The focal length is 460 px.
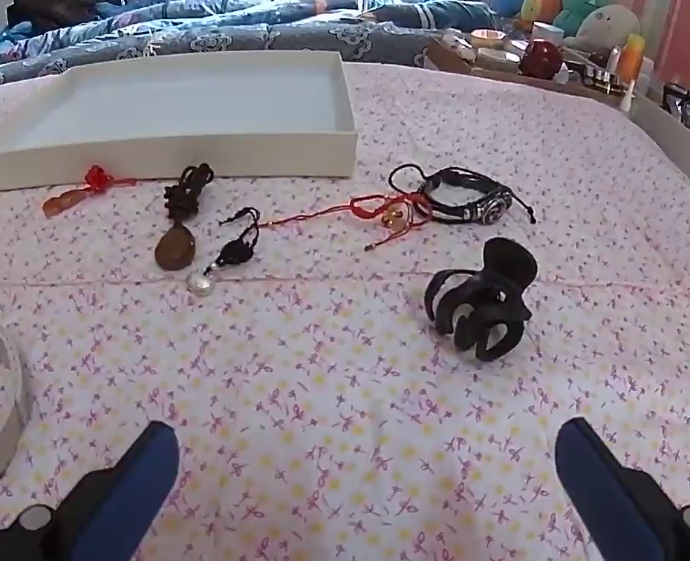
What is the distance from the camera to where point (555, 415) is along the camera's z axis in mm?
184

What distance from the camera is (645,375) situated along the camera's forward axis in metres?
0.200

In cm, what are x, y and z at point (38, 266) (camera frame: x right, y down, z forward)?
(-18.8, -0.9, 23.5)

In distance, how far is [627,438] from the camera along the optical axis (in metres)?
0.174

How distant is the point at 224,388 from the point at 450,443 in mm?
97

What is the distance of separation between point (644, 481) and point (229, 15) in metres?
1.579

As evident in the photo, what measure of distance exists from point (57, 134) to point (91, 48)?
597 mm

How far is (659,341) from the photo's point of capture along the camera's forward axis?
223 mm

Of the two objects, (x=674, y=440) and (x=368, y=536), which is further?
(x=674, y=440)

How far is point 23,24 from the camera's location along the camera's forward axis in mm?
1605

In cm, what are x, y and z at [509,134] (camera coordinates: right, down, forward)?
(16.2, -14.5, 41.6)

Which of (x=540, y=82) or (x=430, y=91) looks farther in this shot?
(x=540, y=82)

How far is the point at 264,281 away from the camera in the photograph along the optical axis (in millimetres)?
238

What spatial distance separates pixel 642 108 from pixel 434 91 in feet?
1.465

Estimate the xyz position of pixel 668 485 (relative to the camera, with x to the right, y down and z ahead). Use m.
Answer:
(0.147, 0.093, 0.154)

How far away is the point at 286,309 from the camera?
225 mm

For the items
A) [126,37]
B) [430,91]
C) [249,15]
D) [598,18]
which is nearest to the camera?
[430,91]

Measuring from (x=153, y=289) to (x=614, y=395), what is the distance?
243 mm

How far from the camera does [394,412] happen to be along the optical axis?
0.605 ft

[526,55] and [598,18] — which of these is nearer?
[526,55]

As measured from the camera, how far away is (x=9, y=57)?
4.415 feet

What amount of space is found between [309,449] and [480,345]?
0.087m

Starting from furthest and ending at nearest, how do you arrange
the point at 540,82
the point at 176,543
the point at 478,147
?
the point at 540,82 > the point at 478,147 > the point at 176,543
